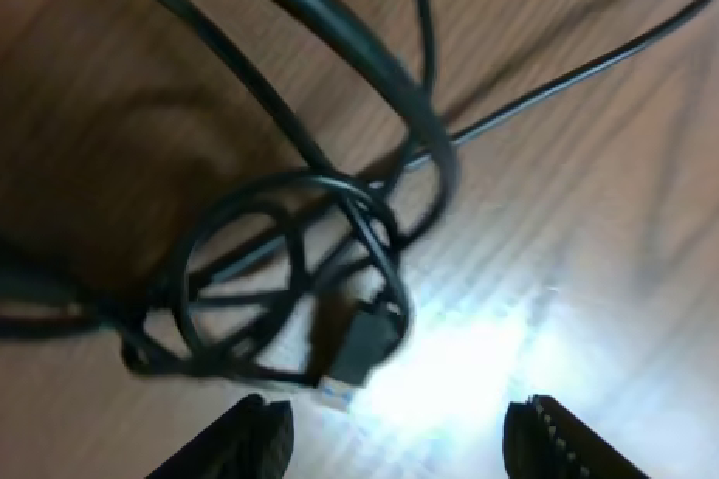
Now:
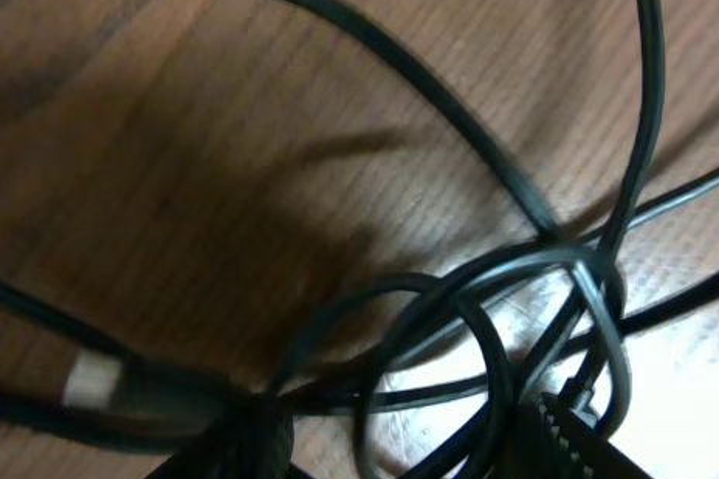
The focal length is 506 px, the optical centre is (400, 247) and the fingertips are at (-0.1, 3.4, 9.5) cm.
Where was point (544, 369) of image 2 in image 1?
[345, 275]
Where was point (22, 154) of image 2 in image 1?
out of view
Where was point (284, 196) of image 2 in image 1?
[137, 130]
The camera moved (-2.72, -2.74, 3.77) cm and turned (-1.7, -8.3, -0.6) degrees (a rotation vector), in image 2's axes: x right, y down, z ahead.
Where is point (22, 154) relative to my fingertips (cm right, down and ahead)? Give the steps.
Match in image 1: out of view, so can't triangulate
Depth by eye ≈ 10.5 cm
Right of the camera ≈ -8.0 cm
Down from the camera ≈ -2.0 cm
From the fingertips = (right, down, depth) − fingertips = (-8.0, -2.0, 10.5) − (-0.1, 3.4, 9.5) = (-7.9, -5.4, 1.0) cm
Between the fingers? no
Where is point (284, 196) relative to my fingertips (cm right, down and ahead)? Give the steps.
Match in image 1: (137, 130)
Lens distortion: small
With the camera's turn undone = (137, 130) rotated by (1.7, 8.3, 0.6) degrees = (224, 119)
Parallax in y = 119 − 196 = -77 px
Pixels from centre = 119 − 247 = -128 px
Depth = (focal length × move down − pixels from centre × move ahead) ÷ parallax = (506 × (-2.74) − (-128) × 3.77) ÷ (-77) = (-1386.44 − (-482.56)) ÷ (-77) = -903.88 ÷ (-77) = 11.7 cm
Right of the camera = (x − centre x) × depth ÷ focal length = (284 − 400) × 11.7 ÷ 506 = -2.7 cm
Down from the camera = (y − centre y) × depth ÷ focal length = (196 − 247) × 11.7 ÷ 506 = -1.2 cm
From the fingertips = (right, down, depth) − fingertips = (-2.7, -1.2, 11.7) − (-0.1, 3.4, 9.5) = (-2.6, -4.6, 2.2) cm
Between the fingers? no
